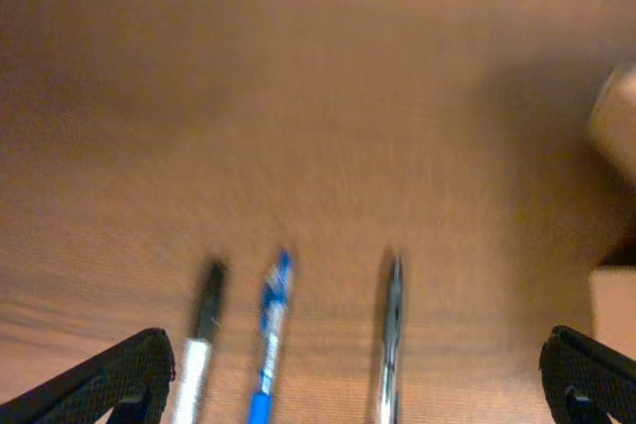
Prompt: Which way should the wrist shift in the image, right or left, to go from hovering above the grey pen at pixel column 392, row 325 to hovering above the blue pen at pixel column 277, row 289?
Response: Left.

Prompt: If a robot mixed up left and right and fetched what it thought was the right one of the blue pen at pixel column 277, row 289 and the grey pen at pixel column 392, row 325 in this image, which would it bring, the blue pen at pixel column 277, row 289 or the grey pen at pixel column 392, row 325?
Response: The blue pen.

